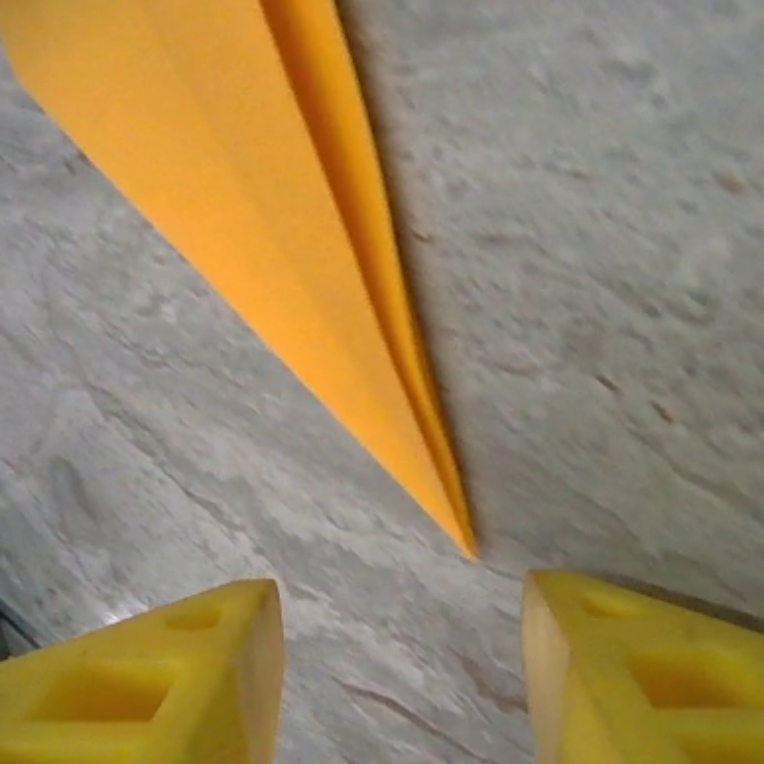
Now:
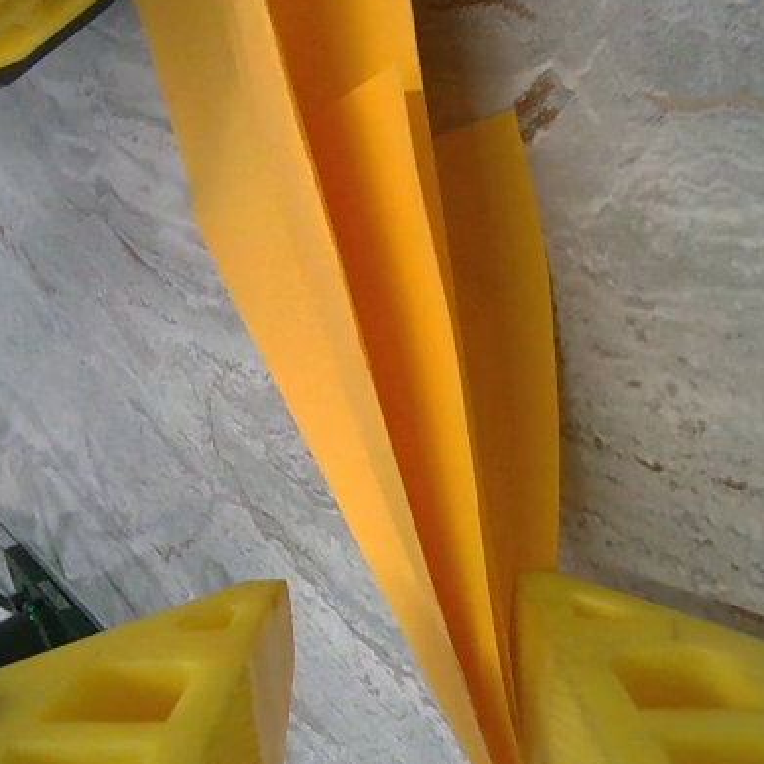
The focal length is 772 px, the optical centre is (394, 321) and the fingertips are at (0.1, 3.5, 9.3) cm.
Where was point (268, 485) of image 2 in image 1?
[104, 358]
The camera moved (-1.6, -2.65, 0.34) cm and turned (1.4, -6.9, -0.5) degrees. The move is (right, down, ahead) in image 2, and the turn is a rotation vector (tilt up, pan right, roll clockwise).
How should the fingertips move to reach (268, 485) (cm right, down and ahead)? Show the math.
Match in image 1: (104, 358)
Lens distortion: small
With the camera's turn undone = (104, 358) rotated by (-1.4, 6.9, 0.5) degrees = (205, 373)
Parallax in y = 373 - 485 = -112 px
Pixels from centre = 373 - 321 = 52 px
Depth = (focal length · move down - pixels from centre · move ahead) / parallax = (772 · (-2.65) - 52 · 0.34) / (-112) = (-2045.8 - 17.68) / (-112) = -2063.48 / (-112) = 18.4 cm
Right of the camera = (x - centre x) · depth / focal length = (268 - 394) · 18.4 / 772 = -3.0 cm
Down from the camera = (y - centre y) · depth / focal length = (485 - 321) · 18.4 / 772 = 3.9 cm
Offset = (right, down, depth) - fingertips = (-3.0, 3.9, 18.4) - (0.1, 3.5, 9.3) = (-3.1, 0.4, 9.1) cm
Between the fingers? no
